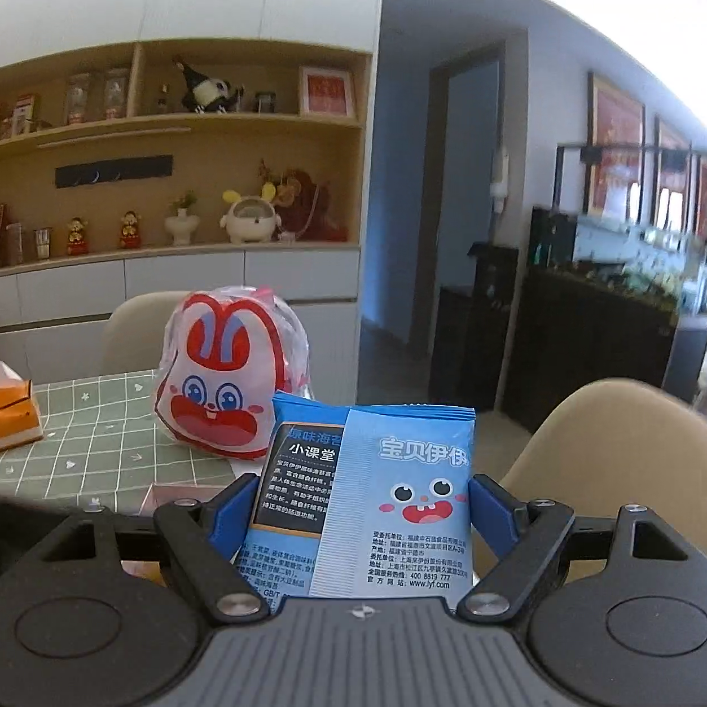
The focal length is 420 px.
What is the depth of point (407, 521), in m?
0.13
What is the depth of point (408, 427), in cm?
15.2
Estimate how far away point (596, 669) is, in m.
0.04
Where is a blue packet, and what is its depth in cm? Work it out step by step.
Pixel: (359, 510)
Edges: (256, 500), (468, 503)
Apparent size = √((468 - 256)² + (503 - 500)²) = 212 px
Real size ≈ 6.9 cm
Distance = focal length · real size / apparent size = 420 · 6.9 / 212 = 13.7 cm
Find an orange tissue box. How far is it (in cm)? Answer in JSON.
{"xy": [5, 421], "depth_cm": 44.4}
